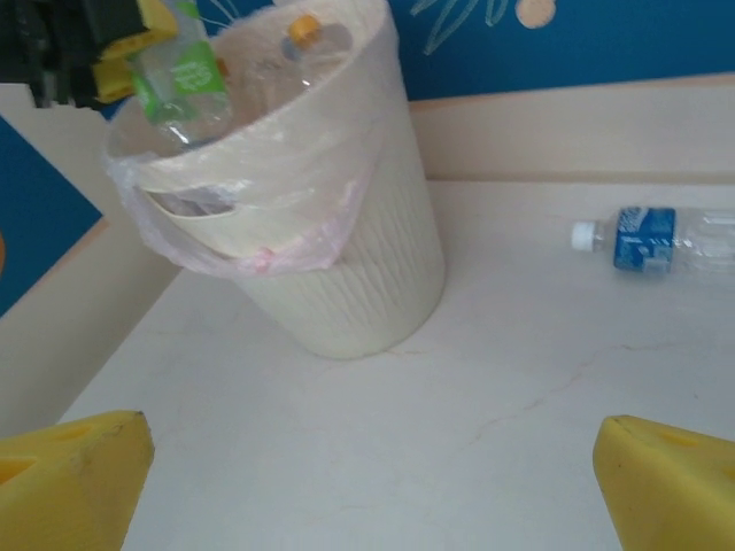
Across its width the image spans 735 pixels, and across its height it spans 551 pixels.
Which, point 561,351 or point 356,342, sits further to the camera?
point 356,342

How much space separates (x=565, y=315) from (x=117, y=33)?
44.8cm

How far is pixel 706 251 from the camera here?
411 mm

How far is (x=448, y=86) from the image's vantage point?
557mm

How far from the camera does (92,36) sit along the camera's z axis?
284 mm

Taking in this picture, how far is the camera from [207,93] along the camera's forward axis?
0.354m

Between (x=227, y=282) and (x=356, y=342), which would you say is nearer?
(x=356, y=342)

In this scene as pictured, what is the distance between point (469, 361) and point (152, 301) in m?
0.579

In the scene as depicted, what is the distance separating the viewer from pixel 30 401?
0.643 meters

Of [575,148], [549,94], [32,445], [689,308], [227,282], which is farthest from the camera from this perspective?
[227,282]

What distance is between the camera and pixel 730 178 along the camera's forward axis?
0.491 m

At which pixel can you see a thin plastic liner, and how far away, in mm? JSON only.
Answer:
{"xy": [264, 230], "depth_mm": 345}

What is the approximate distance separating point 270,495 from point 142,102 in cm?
37.1

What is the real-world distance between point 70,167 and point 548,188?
67.1cm

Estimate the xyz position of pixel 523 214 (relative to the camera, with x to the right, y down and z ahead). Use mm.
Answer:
(200, -78, 570)

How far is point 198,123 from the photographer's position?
0.362m

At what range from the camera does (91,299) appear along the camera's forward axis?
0.699 metres

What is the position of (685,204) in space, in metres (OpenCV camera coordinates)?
(0.353, -0.078, 0.493)
